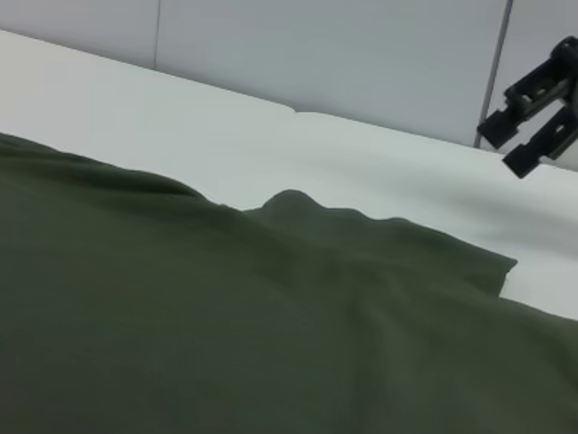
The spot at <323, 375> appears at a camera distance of forty-five centimetres.
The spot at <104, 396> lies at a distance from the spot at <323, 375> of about eleven centimetres.
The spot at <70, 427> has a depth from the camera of thirty-eight centimetres.
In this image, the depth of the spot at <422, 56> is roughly eighty-nine centimetres.
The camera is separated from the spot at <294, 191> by sixty-nine centimetres.
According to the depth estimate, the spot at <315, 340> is forty-eight centimetres from the camera.
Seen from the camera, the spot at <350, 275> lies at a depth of fifty-six centimetres.
